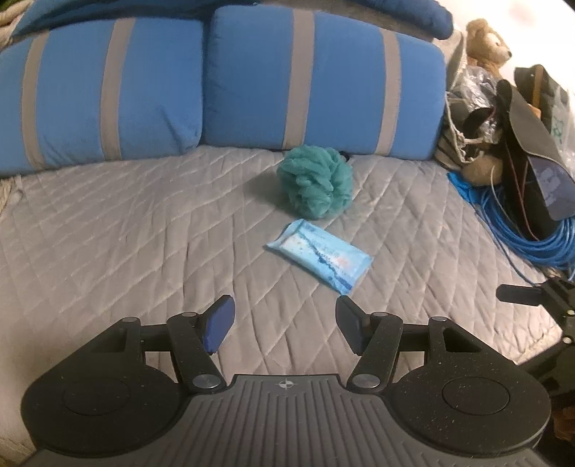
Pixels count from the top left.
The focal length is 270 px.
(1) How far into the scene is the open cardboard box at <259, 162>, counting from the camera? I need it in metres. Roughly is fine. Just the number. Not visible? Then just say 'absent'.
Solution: absent
(2) Give the depth of the teal bath pouf at <316, 183> relative to the camera. I need it in metres. Roughly is fine. Just the number. Not visible? Then just say 'absent'.
Solution: 0.40
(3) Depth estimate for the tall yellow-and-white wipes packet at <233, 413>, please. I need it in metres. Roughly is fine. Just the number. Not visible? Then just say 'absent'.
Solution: absent
